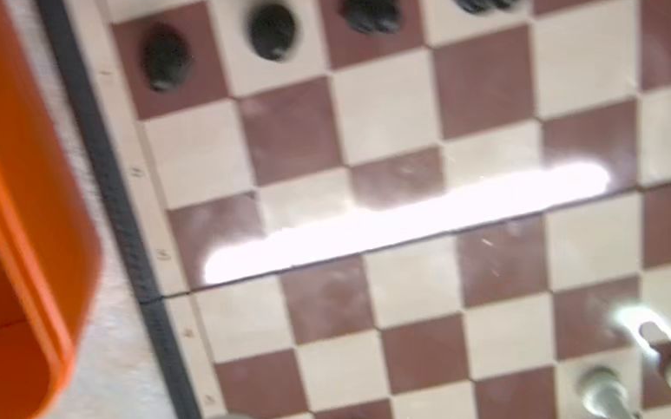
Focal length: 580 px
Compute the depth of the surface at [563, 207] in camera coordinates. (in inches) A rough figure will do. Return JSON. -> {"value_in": 9}
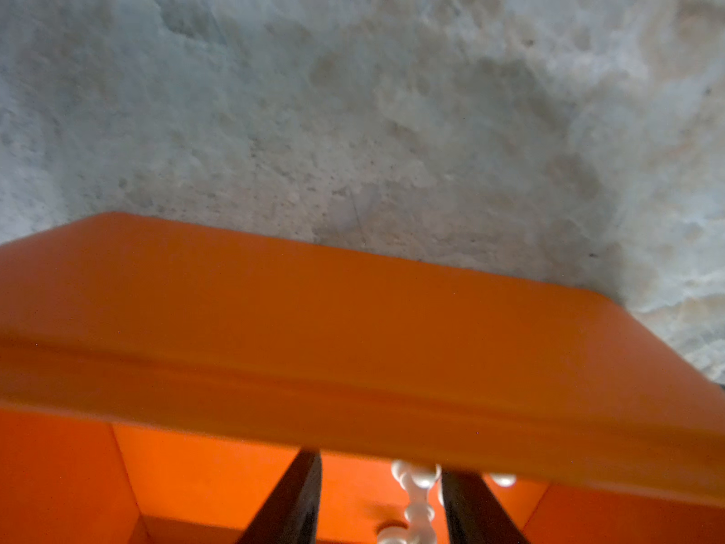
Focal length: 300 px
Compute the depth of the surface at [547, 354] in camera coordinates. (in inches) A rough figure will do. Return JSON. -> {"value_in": 2}
